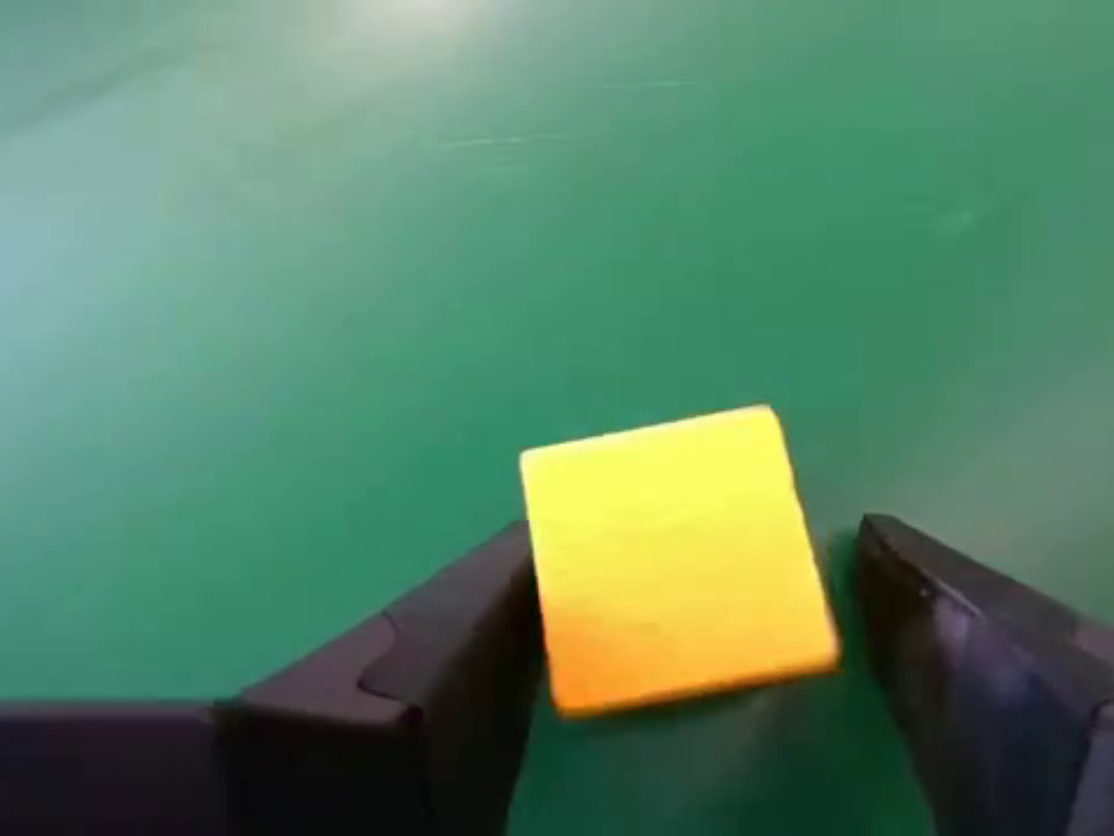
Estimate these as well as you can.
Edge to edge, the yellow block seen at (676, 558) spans 3 centimeters.
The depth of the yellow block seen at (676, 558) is 8 centimeters.
